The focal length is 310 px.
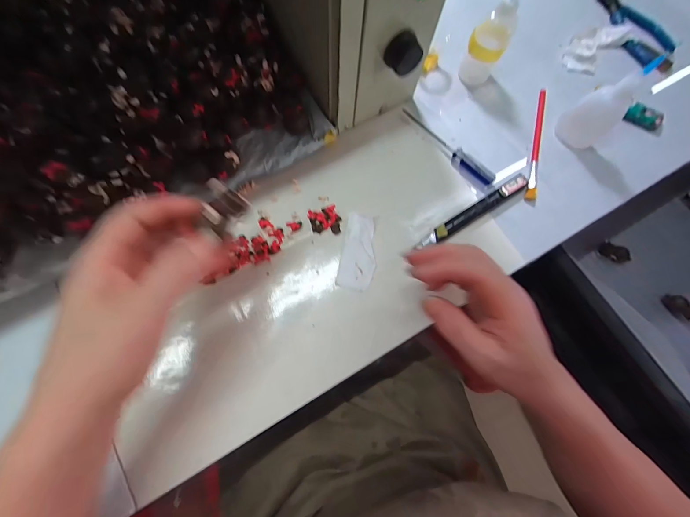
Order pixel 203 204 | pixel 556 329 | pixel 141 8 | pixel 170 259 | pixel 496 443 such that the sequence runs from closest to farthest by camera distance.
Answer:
pixel 170 259, pixel 203 204, pixel 141 8, pixel 496 443, pixel 556 329

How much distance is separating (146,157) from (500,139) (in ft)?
1.213

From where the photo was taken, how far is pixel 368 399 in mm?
371

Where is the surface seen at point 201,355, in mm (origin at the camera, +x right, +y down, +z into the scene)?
(-128, 87, 279)

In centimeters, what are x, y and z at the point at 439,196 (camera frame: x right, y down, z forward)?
(9.9, -6.4, 32.5)

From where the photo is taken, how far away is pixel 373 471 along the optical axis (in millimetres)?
330

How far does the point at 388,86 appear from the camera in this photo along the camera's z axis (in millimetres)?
330

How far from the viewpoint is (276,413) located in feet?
0.888

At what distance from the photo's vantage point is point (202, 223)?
0.204 metres

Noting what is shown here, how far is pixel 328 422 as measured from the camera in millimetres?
354

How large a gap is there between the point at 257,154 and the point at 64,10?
244 millimetres

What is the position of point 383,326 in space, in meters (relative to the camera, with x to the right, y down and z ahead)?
(0.036, 0.063, 0.291)

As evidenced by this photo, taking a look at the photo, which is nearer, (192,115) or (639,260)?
(192,115)

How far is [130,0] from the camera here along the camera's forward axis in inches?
12.30

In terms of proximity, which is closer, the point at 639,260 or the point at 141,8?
the point at 141,8

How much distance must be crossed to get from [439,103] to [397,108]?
0.170ft

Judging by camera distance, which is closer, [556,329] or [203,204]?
[203,204]

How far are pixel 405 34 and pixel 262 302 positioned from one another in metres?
0.267

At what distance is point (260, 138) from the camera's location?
0.323 m

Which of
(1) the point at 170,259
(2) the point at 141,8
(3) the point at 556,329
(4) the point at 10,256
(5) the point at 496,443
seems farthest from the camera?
(3) the point at 556,329

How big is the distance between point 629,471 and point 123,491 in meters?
0.405

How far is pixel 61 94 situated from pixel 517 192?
0.466m

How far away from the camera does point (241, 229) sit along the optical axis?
30.7 centimetres
